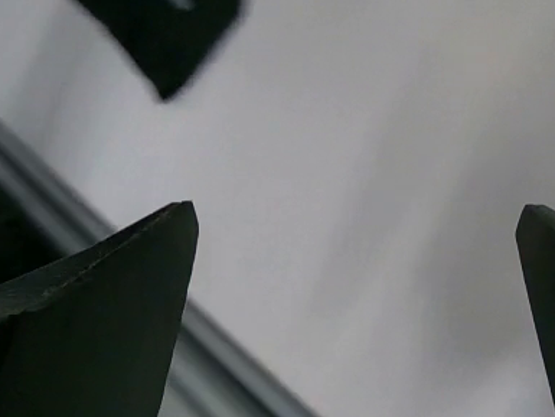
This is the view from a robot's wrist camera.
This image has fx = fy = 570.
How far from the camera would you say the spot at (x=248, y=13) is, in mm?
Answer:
approximately 385 mm
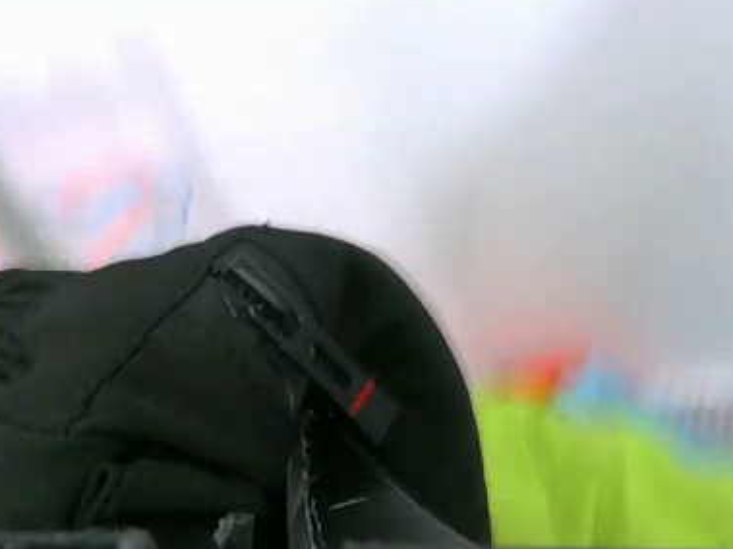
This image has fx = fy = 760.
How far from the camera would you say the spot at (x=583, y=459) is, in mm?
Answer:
approximately 461 mm
